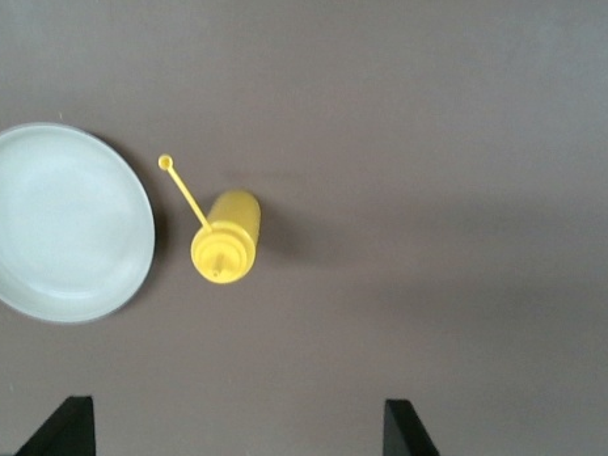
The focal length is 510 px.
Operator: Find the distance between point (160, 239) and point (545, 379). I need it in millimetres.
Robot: 434mm
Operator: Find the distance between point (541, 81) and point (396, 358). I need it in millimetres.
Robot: 307mm
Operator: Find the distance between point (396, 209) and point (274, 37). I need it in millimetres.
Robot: 200mm
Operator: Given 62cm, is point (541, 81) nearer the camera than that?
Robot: yep
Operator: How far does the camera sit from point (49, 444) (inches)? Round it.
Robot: 5in
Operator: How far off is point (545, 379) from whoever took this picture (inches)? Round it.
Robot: 22in
